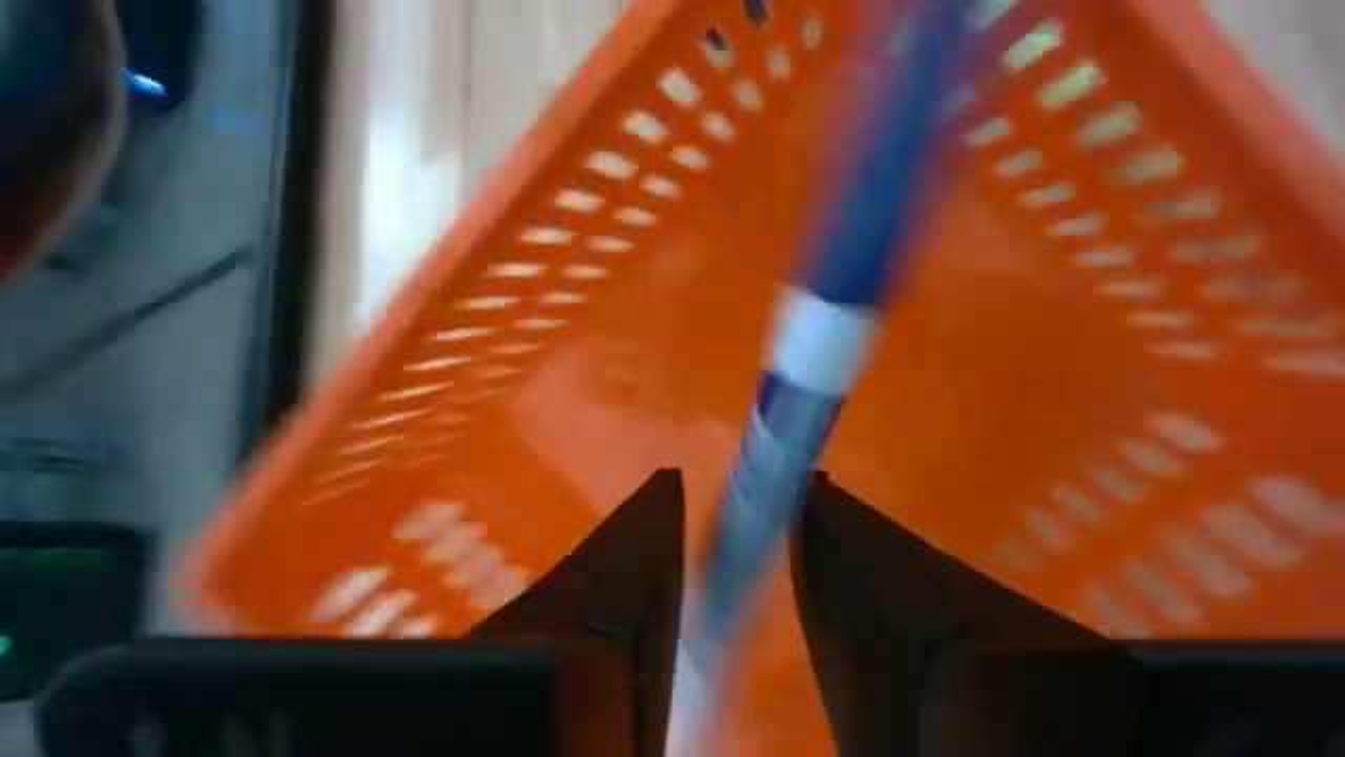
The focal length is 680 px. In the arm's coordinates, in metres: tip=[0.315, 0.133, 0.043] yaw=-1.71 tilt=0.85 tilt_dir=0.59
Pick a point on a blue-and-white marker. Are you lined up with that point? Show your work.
Blue-and-white marker: pixel (833, 308)
Where the gripper would land, going straight down: (867, 517)
Offset right in the picture ≈ 0.029 m, after correcting for the viewing angle (in raw pixels, the point is left of the landing spot)
Offset up in the picture ≈ 0.019 m
Picture right, in the arm's axes = (cos(yaw), sin(yaw)) = (cos(-1.71), sin(-1.71)) = (-0.139, -0.990)
Picture up, in the arm's axes = (-sin(yaw), cos(yaw)) = (0.990, -0.139)
Move = offset right × picture right + offset up × picture up = 0.029 × (-0.139, -0.990) + 0.019 × (0.990, -0.139) = (0.015, -0.031) m
Target = tip + move = (0.315, 0.133) + (0.015, -0.031) = (0.330, 0.102) m
Distance to move = √(0.015² + (-0.031)²) = 0.034 m
Lined up (within 0.02 m)? 0.034 ≥ 0.02, so no
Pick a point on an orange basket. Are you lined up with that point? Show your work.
Orange basket: pixel (1095, 411)
Where the gripper would land, going straight down: (867, 517)
Offset right in the picture ≈ 0.046 m
Offset up in the picture ≈ 0.019 m
Picture right, in the arm's axes = (cos(yaw), sin(yaw)) = (cos(-1.71), sin(-1.71)) = (-0.139, -0.990)
Picture up, in the arm's axes = (-sin(yaw), cos(yaw)) = (0.990, -0.139)
Move = offset right × picture right + offset up × picture up = 0.046 × (-0.139, -0.990) + 0.019 × (0.990, -0.139) = (0.012, -0.048) m
Target = tip + move = (0.315, 0.133) + (0.012, -0.048) = (0.327, 0.085) m
Distance to move = √(0.012² + (-0.048)²) = 0.049 m
Lined up (within 0.02 m)? 0.049 ≥ 0.02, so no
